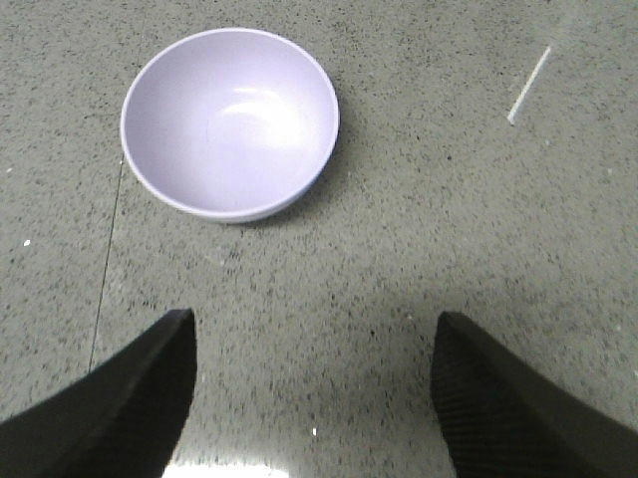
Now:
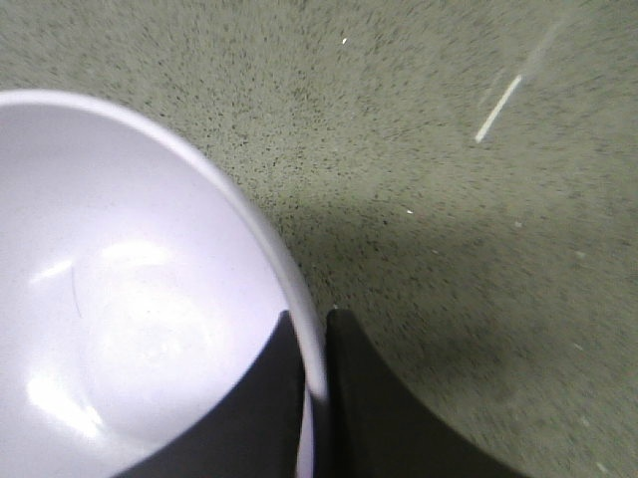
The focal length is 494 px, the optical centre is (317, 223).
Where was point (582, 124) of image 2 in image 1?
[610, 56]
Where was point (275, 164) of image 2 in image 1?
hidden
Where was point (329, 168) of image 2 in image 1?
[365, 89]
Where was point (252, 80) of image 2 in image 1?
[297, 15]
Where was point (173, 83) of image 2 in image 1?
[225, 16]
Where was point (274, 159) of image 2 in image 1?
hidden
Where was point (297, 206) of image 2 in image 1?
hidden
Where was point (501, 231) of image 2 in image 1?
[531, 147]
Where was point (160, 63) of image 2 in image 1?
[214, 0]
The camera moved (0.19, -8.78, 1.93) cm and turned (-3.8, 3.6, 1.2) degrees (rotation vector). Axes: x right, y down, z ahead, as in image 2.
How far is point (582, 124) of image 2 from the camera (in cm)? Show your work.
Match in image 1: (610, 56)
Lens distortion: small
Without the rotation = (610, 56) rotated by (3.8, -3.6, -1.2) degrees = (572, 19)
Disparity in y = 19 - 124 = -105 px
Pixels from centre = 19 - 223 = -204 px
Depth = (focal length * move down - pixels from centre * move ahead) / disparity = (494 * (-8.78) - (-204) * 1.93) / (-105) = (-4337.32 - (-393.72)) / (-105) = -3943.6 / (-105) = 37.6 cm
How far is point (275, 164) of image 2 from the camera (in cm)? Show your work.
Match in image 1: hidden, so can't triangulate
Depth by eye ≈ 35.2 cm
